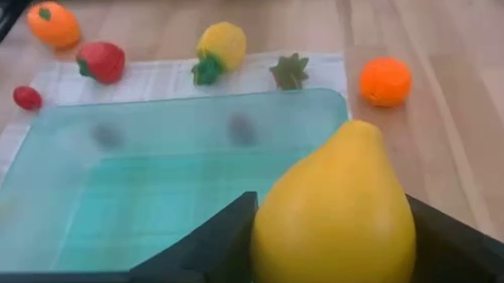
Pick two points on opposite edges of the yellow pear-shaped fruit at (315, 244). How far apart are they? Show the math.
Real size ≈ 4.3 cm
Opposite edges: (252, 270), (408, 207)
Size in pixels = √((408 − 252)² + (270 − 207)²) = 168 px
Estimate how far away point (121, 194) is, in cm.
29.9
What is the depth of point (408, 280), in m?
0.08
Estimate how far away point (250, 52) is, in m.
0.40
